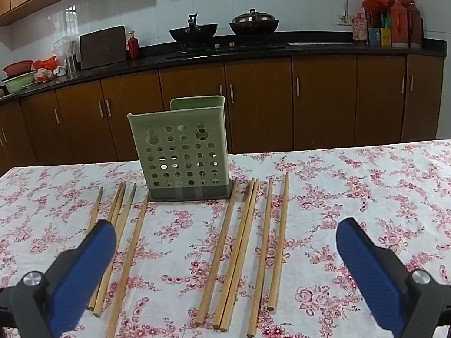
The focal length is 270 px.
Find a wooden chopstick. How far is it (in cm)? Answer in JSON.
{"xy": [111, 330], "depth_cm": 19.3}
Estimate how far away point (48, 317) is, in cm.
5.4
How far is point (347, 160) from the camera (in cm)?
47.5
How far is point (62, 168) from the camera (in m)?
0.531
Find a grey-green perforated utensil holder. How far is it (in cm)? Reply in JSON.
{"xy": [180, 144], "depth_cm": 36.4}
